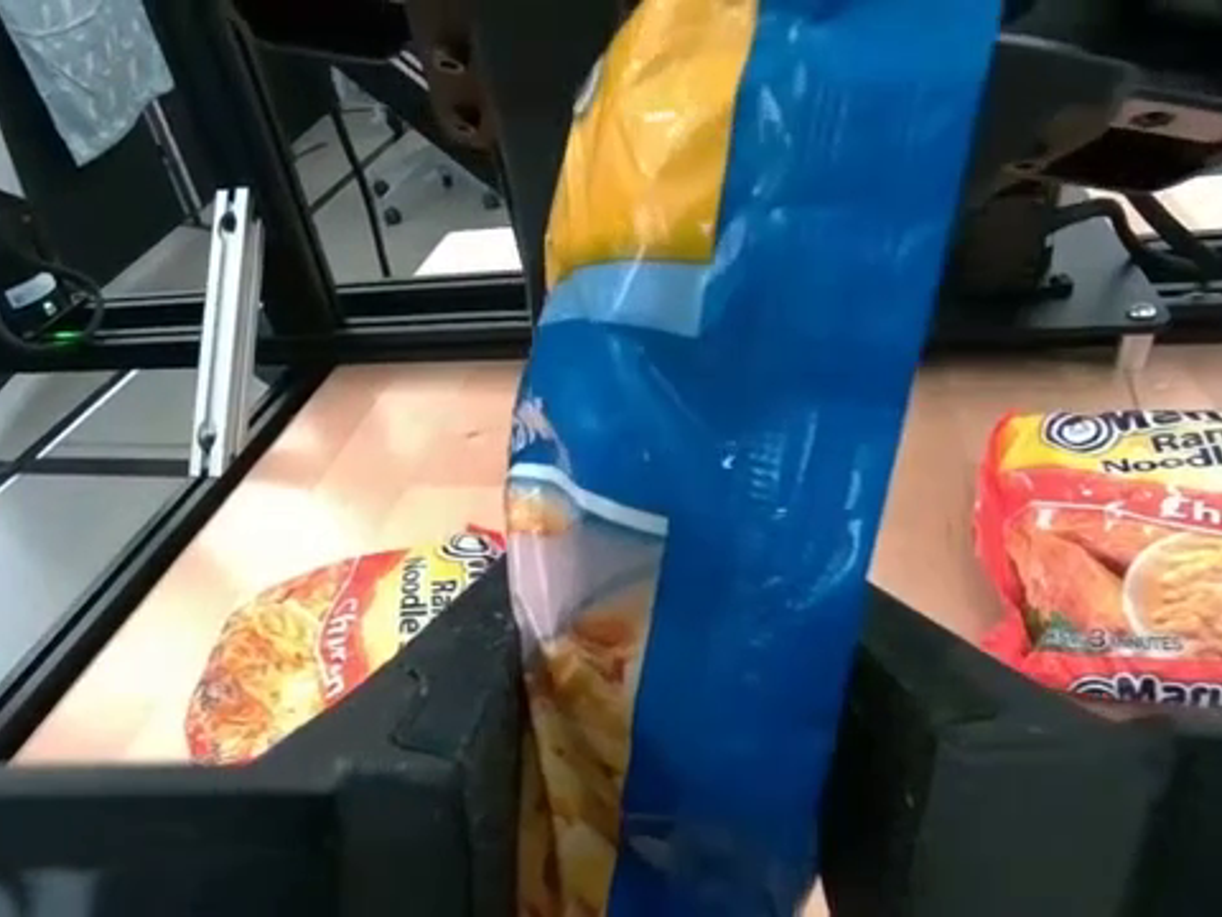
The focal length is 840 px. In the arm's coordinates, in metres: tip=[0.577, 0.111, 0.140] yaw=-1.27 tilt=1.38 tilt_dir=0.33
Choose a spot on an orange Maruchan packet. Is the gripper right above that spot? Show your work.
Orange Maruchan packet: pixel (1172, 520)
Spot straight below the gripper: (633, 600)
Gap right in the picture ≈ 0.157 m
Gap up in the picture ≈ 0.115 m
Picture right, in the arm's axes = (cos(yaw), sin(yaw)) = (cos(-1.27), sin(-1.27)) = (0.296, -0.955)
Picture up, in the arm's axes = (-sin(yaw), cos(yaw)) = (0.955, 0.296)
Move = gap right * picture right + gap up * picture up = 0.157 * (0.296, -0.955) + 0.115 * (0.955, 0.296) = (0.156, -0.116) m
New position = tip + move = (0.577, 0.111) + (0.156, -0.116) = (0.733, -0.005) m
Length of the move = sqrt(0.156^2 + (-0.116)^2) = 0.194 m
Lined up (within 0.02 m)? 0.194 >= 0.02, so no
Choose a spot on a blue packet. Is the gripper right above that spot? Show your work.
Blue packet: pixel (770, 149)
Spot straight below the gripper: (633, 600)
Gap right in the picture ≈ 0.016 m
Gap up in the picture ≈ -0.016 m (as if seen from straight overhead; perspective puts the point's pixel above the landing spot)
Picture right, in the arm's axes = (cos(yaw), sin(yaw)) = (cos(-1.27), sin(-1.27)) = (0.296, -0.955)
Picture up, in the arm's axes = (-sin(yaw), cos(yaw)) = (0.955, 0.296)
Move = gap right * picture right + gap up * picture up = 0.016 * (0.296, -0.955) + (-0.016) * (0.955, 0.296) = (-0.011, -0.020) m
New position = tip + move = (0.577, 0.111) + (-0.011, -0.020) = (0.566, 0.091) m
Length of the move = sqrt((-0.011)^2 + (-0.020)^2) = 0.023 m
Lined up (within 0.02 m)? 0.023 >= 0.02, so no
